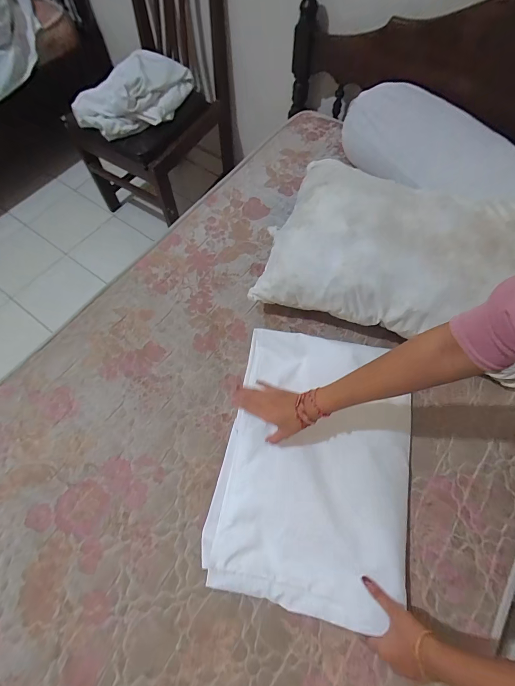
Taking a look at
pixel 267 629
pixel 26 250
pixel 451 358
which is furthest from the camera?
pixel 26 250

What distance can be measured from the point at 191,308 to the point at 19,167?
1.506 meters

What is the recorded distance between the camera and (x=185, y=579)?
0.541m

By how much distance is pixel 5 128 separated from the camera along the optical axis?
1.384 m

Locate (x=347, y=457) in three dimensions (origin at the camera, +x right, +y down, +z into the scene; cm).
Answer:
(16.4, 20.9, 58.3)

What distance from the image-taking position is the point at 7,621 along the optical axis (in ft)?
1.676

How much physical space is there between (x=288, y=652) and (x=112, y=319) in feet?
2.310

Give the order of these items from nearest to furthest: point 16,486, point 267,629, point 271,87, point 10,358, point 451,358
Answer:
point 451,358, point 267,629, point 16,486, point 271,87, point 10,358

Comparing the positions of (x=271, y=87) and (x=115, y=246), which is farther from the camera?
(x=115, y=246)

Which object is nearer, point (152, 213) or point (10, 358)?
point (10, 358)

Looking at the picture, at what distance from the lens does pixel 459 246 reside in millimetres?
573

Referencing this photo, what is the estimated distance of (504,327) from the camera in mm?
292

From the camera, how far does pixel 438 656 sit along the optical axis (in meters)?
0.386

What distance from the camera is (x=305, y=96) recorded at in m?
1.134

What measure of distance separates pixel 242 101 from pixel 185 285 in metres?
0.794

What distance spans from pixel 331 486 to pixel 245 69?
48.02 inches

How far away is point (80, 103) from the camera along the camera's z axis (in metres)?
1.085

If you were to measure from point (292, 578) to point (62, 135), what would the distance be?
1.910 m

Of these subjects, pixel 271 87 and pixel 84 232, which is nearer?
pixel 271 87

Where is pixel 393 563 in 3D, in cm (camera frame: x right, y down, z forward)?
(21.7, 35.2, 51.0)

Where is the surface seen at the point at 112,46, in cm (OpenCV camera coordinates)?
(-71.2, -145.7, 156.9)

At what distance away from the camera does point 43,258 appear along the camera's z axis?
4.841 feet

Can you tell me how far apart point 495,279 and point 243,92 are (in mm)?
1028
